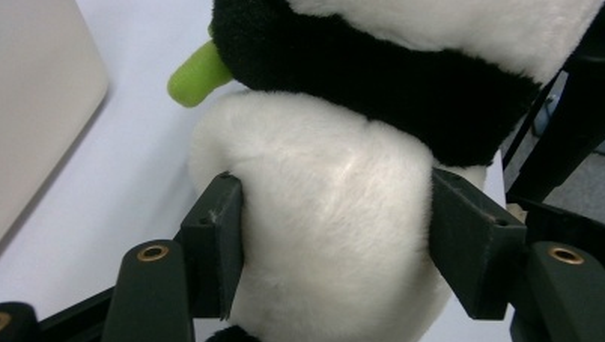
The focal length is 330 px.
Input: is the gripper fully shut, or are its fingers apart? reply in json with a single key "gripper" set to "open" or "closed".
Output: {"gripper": "open"}
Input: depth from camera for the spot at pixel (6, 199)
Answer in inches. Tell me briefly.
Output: Maybe 7.0 inches.
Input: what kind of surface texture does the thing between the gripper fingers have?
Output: it has a soft, fuzzy texture like short plush fur.
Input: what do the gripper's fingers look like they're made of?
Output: dark plastic or painted metal
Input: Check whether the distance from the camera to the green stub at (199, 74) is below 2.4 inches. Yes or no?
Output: no
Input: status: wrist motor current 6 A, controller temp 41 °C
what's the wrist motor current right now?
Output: the wrist motor current is 6 A.
